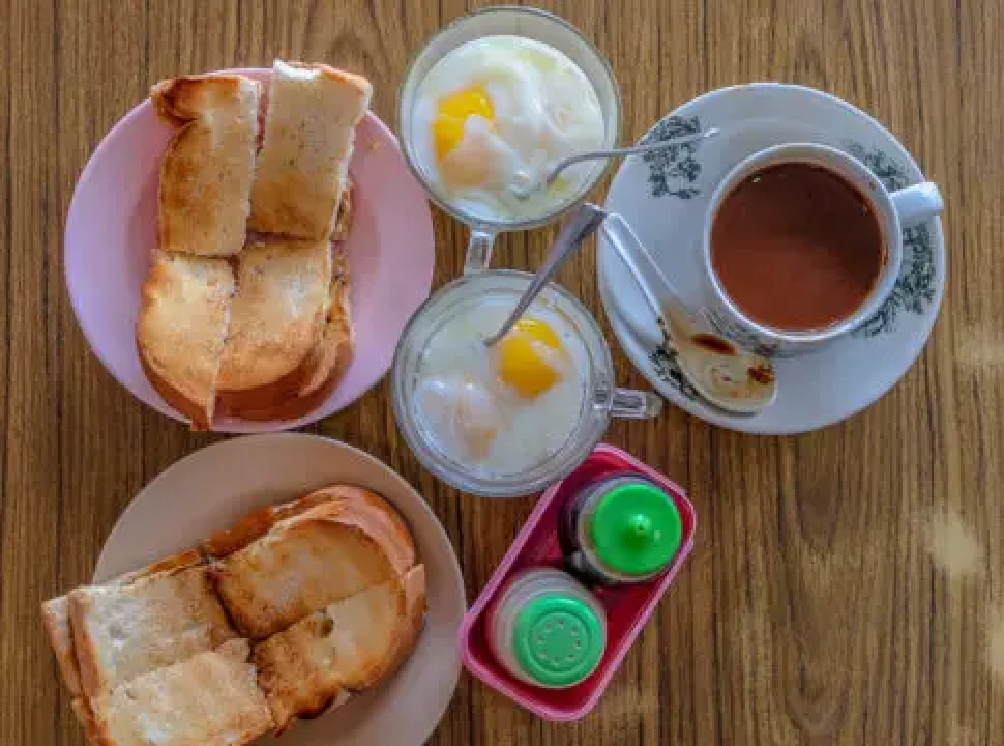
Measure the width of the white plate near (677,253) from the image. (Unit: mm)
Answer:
~149mm
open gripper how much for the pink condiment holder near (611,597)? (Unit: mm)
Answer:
~66mm
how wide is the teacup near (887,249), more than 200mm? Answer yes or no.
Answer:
no
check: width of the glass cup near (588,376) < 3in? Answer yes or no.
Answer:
no
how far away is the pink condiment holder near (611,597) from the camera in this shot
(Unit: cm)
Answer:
~78.6cm
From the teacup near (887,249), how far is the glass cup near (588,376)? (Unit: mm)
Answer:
~132mm
